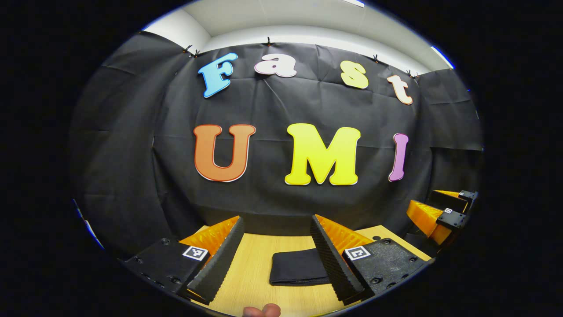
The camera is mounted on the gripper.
Q: How far away does the surface at 319,204 sit from the point where this was shot (centimeters)?
A: ~63.9cm
Q: What's the range from the camera to the surface at 341,102 (centimeters)?
A: ~64.7cm
Q: Could you estimate how far the surface at 239,172 is from the camera (centimeters)?
A: ~64.9cm
Q: 100cm — is the surface at 224,146 closer than that to the camera? (Y/N)
A: Y
Q: Is distance camera to the surface at 190,223 smaller than 40cm? (Y/N)
A: N
